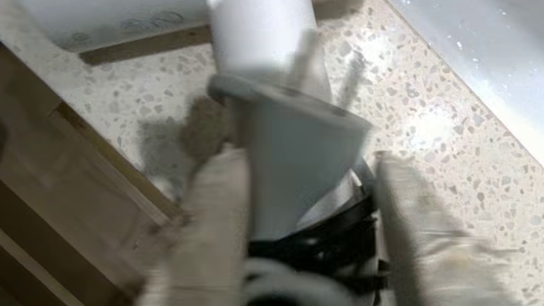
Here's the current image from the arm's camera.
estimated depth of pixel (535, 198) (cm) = 21
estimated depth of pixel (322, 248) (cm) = 13
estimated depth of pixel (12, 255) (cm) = 63
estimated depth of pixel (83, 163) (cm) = 76
